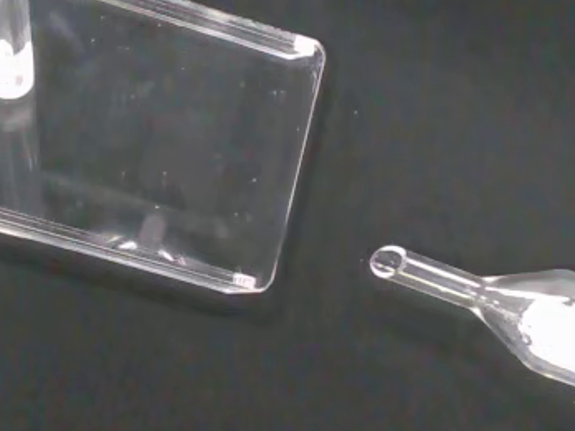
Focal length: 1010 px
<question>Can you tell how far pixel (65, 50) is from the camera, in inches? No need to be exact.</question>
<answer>13</answer>
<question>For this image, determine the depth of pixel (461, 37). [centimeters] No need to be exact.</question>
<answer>37</answer>
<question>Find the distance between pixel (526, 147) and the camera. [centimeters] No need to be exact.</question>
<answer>36</answer>
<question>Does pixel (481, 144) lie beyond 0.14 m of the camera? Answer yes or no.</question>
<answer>yes</answer>
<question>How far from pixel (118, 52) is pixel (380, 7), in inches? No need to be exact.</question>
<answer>4</answer>
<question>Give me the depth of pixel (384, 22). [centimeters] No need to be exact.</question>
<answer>37</answer>
